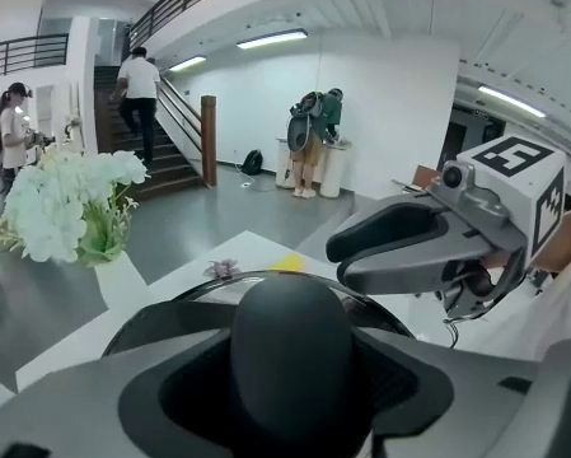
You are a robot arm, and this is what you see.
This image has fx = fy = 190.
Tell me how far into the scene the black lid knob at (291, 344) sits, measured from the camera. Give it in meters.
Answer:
0.085 meters, roughly.
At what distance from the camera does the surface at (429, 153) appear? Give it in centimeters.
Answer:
216.8 centimeters or so.
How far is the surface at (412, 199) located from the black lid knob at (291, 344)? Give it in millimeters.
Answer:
It's about 155 millimeters.
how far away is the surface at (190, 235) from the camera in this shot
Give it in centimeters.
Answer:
Estimated at 161.6 centimeters.
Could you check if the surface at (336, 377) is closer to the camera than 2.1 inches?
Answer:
Nope
